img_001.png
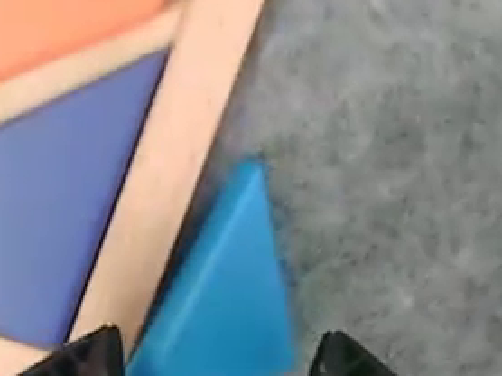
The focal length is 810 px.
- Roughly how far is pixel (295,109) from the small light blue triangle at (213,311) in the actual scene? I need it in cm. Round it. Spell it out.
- Three centimetres.
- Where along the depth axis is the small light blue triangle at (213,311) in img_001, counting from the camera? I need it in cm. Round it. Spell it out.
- Twelve centimetres.
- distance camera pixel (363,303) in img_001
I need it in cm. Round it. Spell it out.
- Fourteen centimetres.
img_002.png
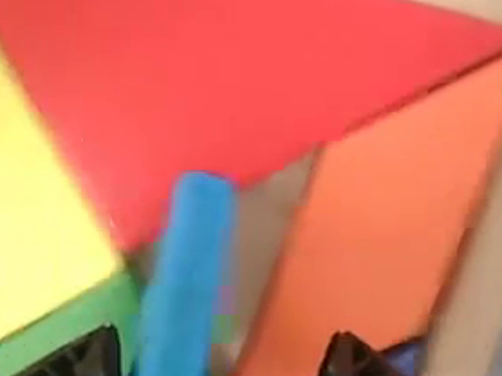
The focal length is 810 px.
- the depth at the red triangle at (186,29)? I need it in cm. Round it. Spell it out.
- Thirteen centimetres.
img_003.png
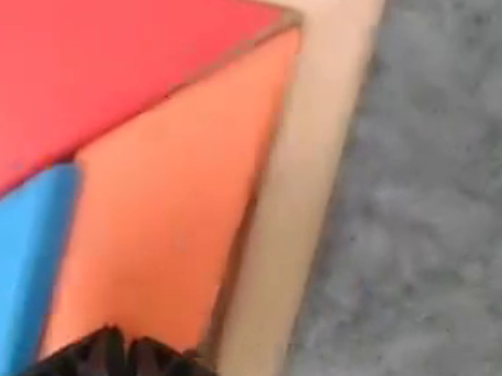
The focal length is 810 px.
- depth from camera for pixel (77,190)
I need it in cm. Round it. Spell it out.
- Twelve centimetres.
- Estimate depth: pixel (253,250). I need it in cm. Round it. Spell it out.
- Twelve centimetres.
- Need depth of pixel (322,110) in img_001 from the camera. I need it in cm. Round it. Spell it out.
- Thirteen centimetres.
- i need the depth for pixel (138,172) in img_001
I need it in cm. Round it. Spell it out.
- Twelve centimetres.
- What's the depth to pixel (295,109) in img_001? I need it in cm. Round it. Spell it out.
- Thirteen centimetres.
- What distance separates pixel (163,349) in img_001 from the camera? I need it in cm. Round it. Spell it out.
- Twelve centimetres.
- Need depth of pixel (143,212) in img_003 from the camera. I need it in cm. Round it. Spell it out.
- Twelve centimetres.
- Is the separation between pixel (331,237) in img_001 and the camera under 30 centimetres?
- Yes.
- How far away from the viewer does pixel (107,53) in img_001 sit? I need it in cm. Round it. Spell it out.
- Twelve centimetres.
